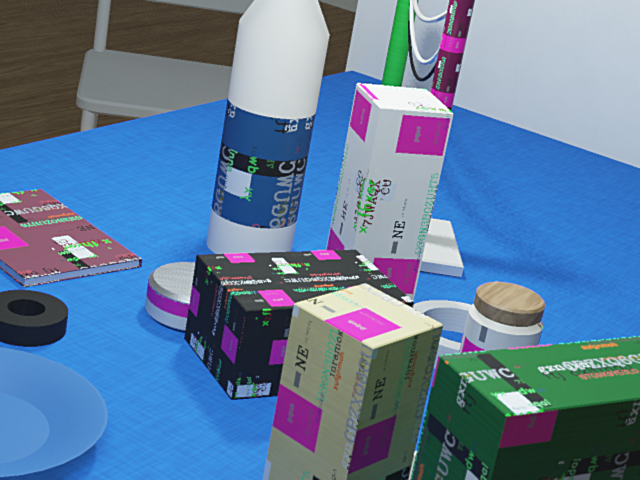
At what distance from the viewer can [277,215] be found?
1.359 metres

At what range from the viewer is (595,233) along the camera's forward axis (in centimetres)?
163.3

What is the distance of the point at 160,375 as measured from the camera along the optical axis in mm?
1129

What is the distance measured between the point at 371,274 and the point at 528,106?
87.1cm

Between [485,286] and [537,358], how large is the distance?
37.0 cm

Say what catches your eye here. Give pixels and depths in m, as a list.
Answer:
- book [54,242]: 1.319 m

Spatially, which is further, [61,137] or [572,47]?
[572,47]

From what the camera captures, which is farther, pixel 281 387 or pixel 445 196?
pixel 445 196

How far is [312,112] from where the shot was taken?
4.397ft

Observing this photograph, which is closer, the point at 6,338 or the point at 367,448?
the point at 367,448

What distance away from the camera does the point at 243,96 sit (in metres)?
1.319

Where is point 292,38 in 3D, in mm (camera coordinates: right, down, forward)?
(-26, -189, 1288)

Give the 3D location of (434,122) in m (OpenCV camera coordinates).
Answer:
(0.103, -0.105, 1.234)

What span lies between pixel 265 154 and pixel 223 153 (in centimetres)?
5.0

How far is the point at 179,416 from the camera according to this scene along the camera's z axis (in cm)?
107.3

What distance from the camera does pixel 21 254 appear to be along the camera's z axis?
1.280 meters

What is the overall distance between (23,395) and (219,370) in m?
0.164

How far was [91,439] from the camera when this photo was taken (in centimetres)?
98.2
